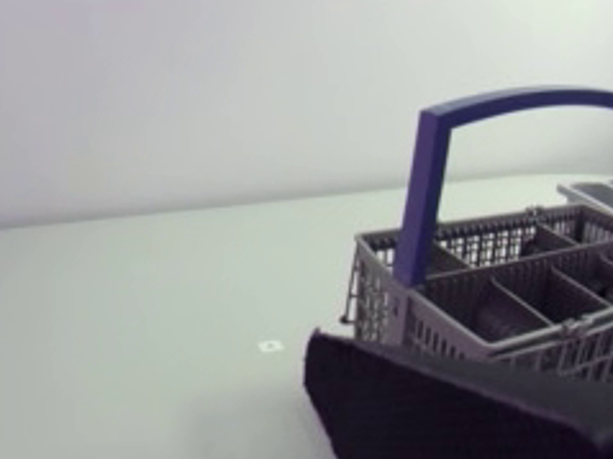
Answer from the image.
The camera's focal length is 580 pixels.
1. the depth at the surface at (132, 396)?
roughly 39.1 centimeters
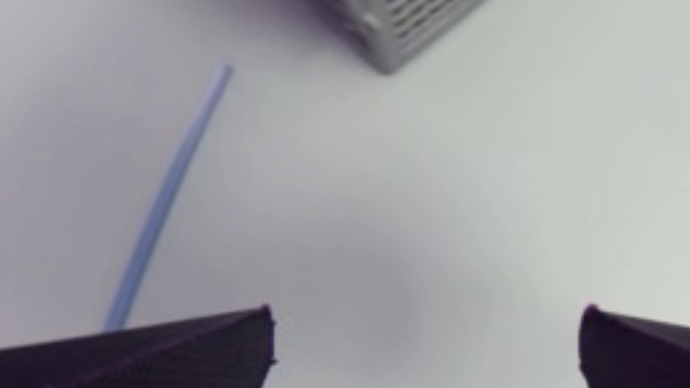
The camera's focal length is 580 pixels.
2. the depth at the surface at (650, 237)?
roughly 17.7 centimeters
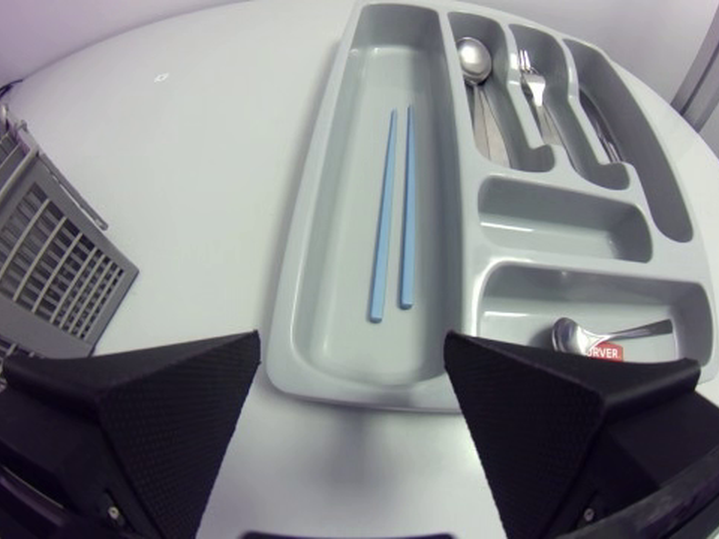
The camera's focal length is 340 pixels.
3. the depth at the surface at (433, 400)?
roughly 13.2 centimeters
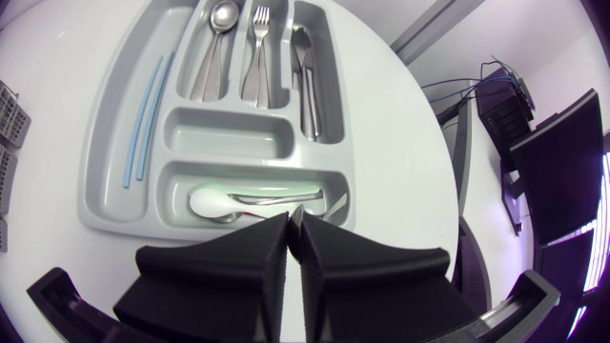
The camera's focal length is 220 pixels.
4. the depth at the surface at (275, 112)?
roughly 21.1 centimeters
